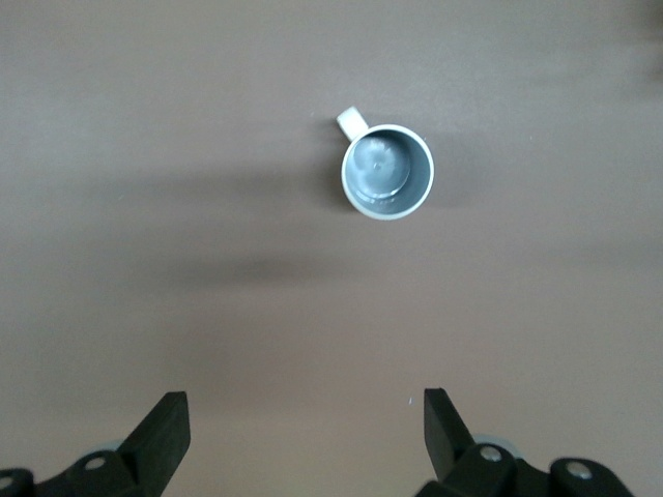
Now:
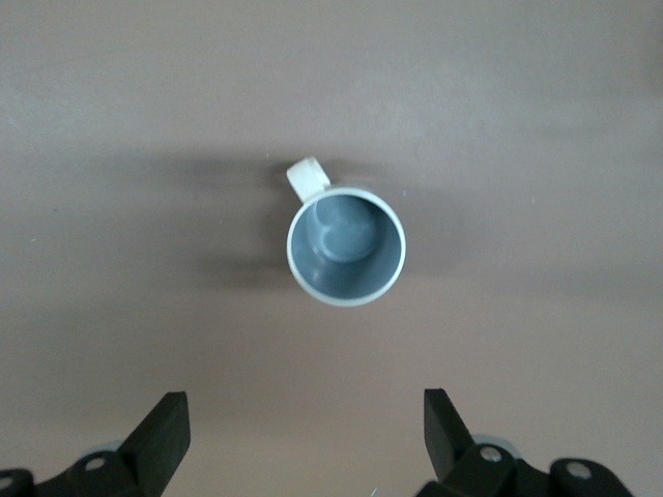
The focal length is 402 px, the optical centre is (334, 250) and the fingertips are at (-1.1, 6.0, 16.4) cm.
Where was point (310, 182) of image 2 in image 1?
[355, 124]
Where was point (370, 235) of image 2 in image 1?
[402, 170]
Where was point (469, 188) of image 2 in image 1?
[478, 131]
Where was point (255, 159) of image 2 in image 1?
[301, 118]
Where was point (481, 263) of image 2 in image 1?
[491, 194]
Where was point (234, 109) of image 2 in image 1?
[283, 77]
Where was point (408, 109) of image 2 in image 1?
[425, 68]
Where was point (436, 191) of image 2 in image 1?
[451, 134]
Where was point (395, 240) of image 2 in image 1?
[424, 168]
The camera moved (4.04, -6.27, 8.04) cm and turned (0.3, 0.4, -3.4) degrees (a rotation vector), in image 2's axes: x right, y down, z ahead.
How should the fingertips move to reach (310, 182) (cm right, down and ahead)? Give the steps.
Match in image 1: (355, 124)
Lens distortion: small
With the camera's turn undone = (355, 124) rotated by (-0.3, -0.4, 3.4) degrees = (360, 128)
Parallax in y = 128 - 182 = -54 px
Pixels from centre = 128 - 250 = -122 px
Depth = (focal length * move down - pixels from centre * move ahead) / parallax = (402 * (-6.27) - (-122) * 8.04) / (-54) = (-2520.54 - (-980.88)) / (-54) = -1539.66 / (-54) = 28.5 cm
Right of the camera = (x - centre x) * depth / focal length = (310 - 334) * 28.5 / 402 = -1.7 cm
Down from the camera = (y - centre y) * depth / focal length = (182 - 250) * 28.5 / 402 = -4.8 cm
From the fingertips = (right, down, depth) - fingertips = (-1.7, -4.8, 28.5) - (-1.1, 6.0, 16.4) = (-0.6, -10.8, 12.1) cm
Between the fingers? no
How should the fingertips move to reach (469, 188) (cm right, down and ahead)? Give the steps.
Match in image 1: (478, 131)
Lens distortion: small
With the camera's turn undone = (478, 131) rotated by (-0.3, -0.4, 3.4) degrees = (481, 142)
Parallax in y = 142 - 188 = -46 px
Pixels from centre = 142 - 250 = -108 px
Depth = (focal length * move down - pixels from centre * move ahead) / parallax = (402 * (-6.27) - (-108) * 8.04) / (-46) = (-2520.54 - (-868.32)) / (-46) = -1652.22 / (-46) = 35.9 cm
Right of the camera = (x - centre x) * depth / focal length = (469 - 334) * 35.9 / 402 = 12.1 cm
Down from the camera = (y - centre y) * depth / focal length = (188 - 250) * 35.9 / 402 = -5.5 cm
From the fingertips = (right, down, depth) - fingertips = (12.1, -5.5, 35.9) - (-1.1, 6.0, 16.4) = (13.2, -11.5, 19.5) cm
Between the fingers? no
